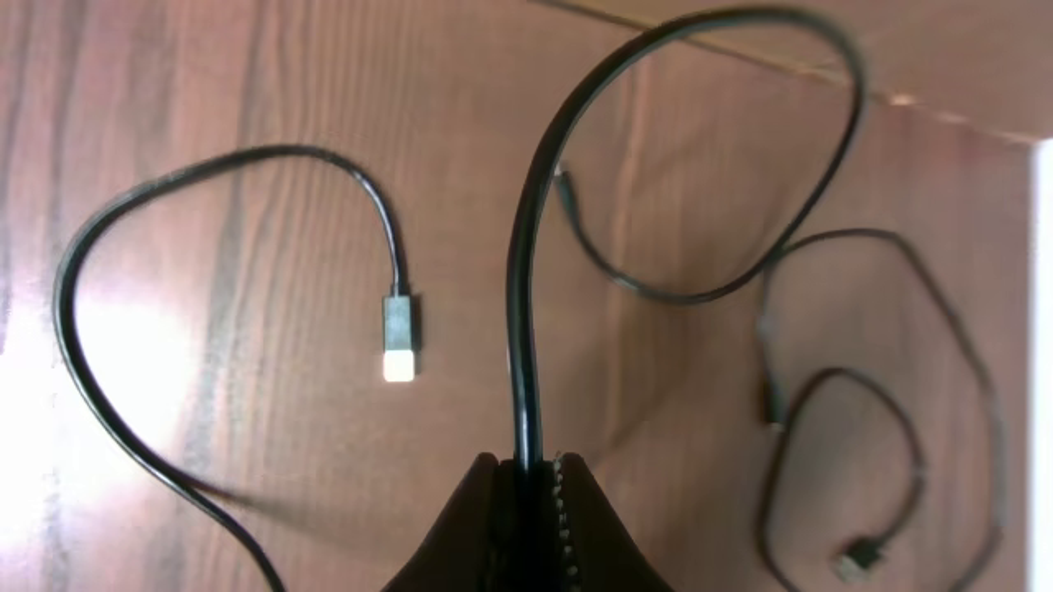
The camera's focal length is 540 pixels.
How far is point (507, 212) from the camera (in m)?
0.281
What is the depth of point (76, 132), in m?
0.225
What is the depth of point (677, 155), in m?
0.314
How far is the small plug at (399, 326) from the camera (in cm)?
26.7
